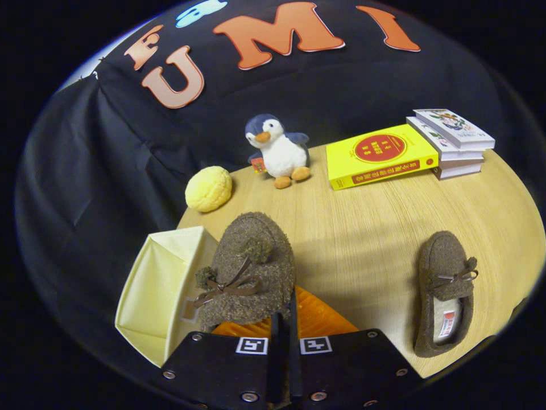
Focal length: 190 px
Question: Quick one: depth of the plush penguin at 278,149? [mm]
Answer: 463 mm

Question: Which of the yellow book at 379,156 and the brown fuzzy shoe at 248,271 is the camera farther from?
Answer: the yellow book

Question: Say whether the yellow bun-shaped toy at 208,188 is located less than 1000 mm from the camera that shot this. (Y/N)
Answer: Y

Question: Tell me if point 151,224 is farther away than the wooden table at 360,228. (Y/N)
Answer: Y

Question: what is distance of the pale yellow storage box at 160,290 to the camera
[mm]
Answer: 314 mm

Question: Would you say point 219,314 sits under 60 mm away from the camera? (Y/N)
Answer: N

